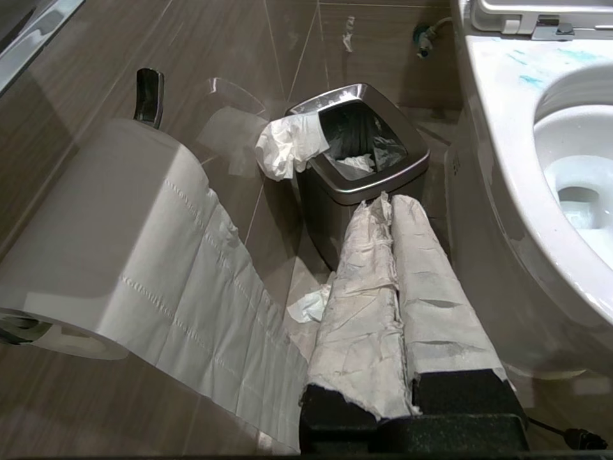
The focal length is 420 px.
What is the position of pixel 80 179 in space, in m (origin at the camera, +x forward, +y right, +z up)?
(0.194, -0.100, 0.022)

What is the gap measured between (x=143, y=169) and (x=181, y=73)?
0.22 metres

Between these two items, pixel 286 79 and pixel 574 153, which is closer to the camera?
pixel 574 153

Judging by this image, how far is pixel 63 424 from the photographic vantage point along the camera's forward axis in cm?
28.2

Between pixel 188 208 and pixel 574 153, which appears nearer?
pixel 188 208

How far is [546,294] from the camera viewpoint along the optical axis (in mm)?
413

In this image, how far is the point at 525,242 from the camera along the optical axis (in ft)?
1.31

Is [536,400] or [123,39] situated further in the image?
[536,400]

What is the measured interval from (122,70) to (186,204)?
0.494 feet

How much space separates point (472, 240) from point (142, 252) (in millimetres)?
667

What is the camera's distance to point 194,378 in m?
0.24

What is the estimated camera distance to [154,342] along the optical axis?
19.9 cm

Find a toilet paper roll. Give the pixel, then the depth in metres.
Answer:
(98,223), 0.185 metres

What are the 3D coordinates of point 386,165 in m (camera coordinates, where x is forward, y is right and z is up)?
(0.737, 0.145, 0.116)

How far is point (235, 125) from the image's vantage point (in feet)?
1.73

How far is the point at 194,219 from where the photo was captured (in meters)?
0.23

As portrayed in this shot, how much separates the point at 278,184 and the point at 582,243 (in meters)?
0.49

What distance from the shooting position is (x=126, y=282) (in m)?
0.18
